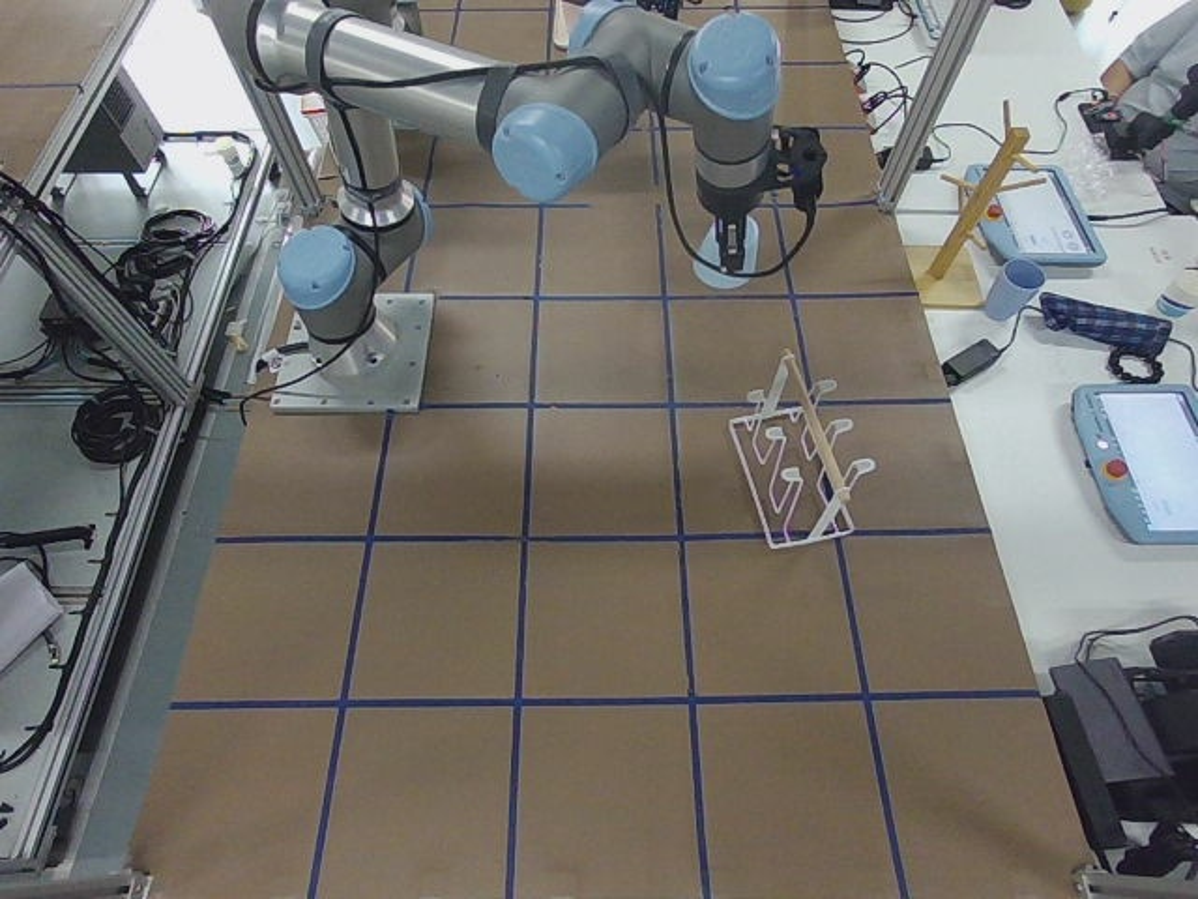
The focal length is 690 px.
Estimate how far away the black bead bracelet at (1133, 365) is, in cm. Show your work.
Actual size ≈ 9.5 cm
Edge pixels: (1107, 365), (1159, 365)
Size in the image = 1159 - 1107 = 52 px
Distance from the camera = focal length × actual size / size in the image = 690 × 9.5 / 52 = 126.1 cm
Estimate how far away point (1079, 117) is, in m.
1.671
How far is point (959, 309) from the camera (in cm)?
137.3
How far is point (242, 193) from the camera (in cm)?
238.4
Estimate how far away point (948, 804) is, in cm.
87.8
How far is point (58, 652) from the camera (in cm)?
162.4
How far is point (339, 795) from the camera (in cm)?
89.0
